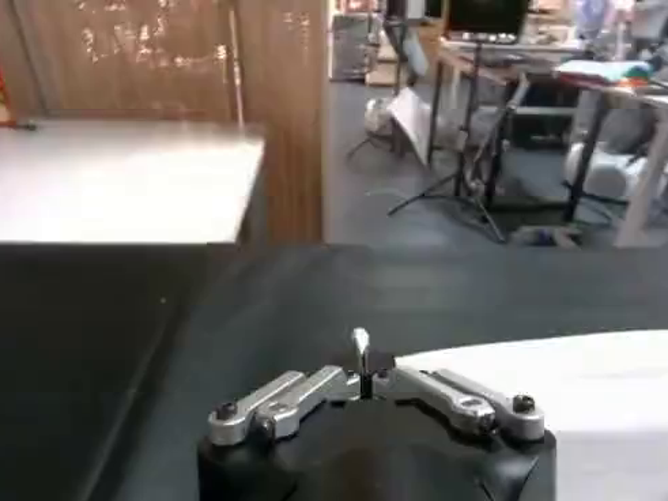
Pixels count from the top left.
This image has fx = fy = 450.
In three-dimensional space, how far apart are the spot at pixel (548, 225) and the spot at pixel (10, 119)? My estimate is 2.373 metres.
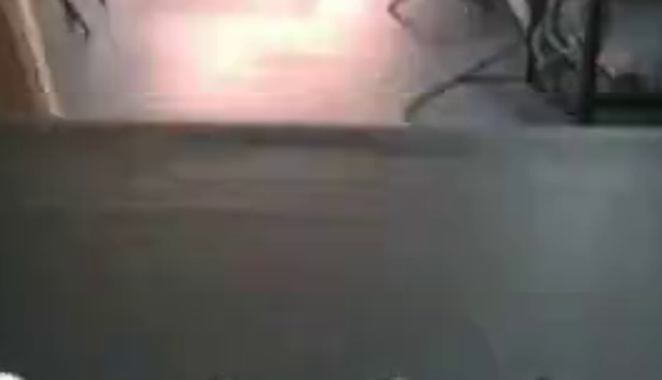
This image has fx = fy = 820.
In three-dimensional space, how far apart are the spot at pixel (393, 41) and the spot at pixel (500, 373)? My estimate is 2.847 metres.
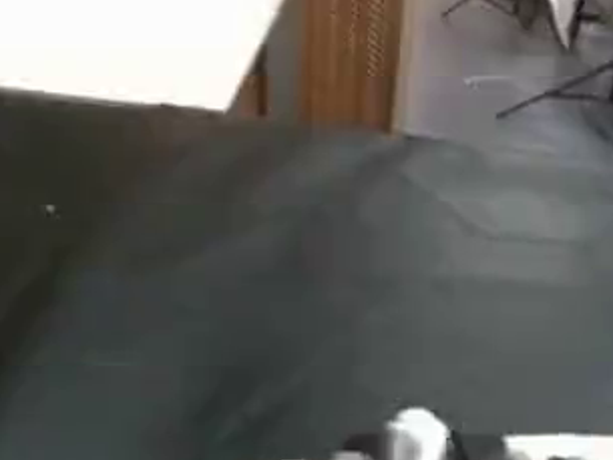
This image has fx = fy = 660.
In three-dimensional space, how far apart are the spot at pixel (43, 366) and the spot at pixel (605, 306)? My estimate is 0.229 metres.
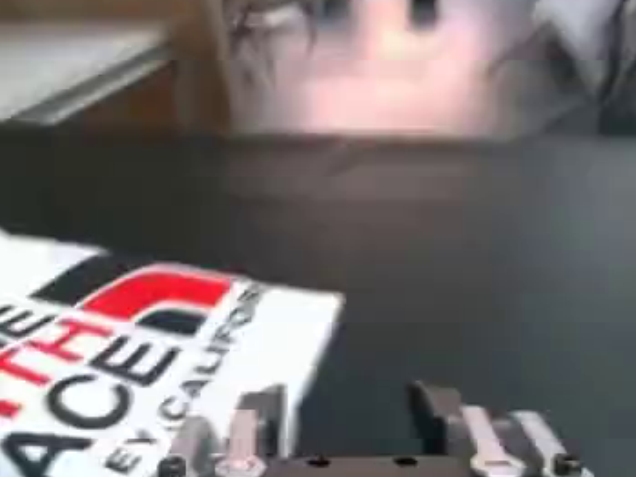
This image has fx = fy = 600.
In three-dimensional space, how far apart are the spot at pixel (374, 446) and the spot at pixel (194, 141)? My estimate is 0.374 metres.
